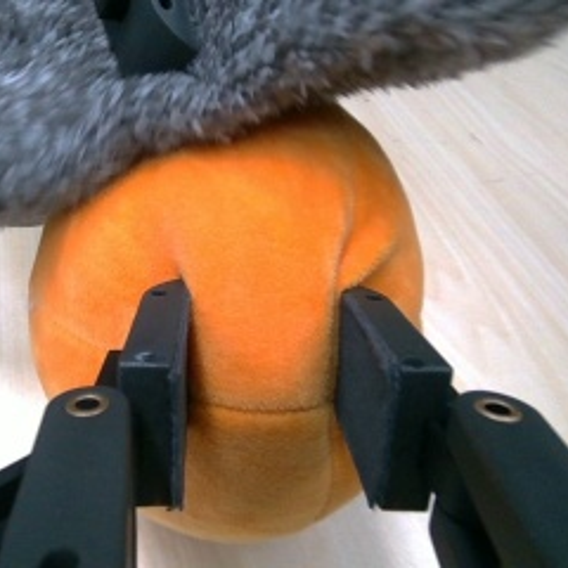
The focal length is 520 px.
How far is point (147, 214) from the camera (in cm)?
10.3
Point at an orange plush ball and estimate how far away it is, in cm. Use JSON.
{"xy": [230, 344], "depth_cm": 9.0}
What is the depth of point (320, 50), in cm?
9.6
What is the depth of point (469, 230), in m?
0.290
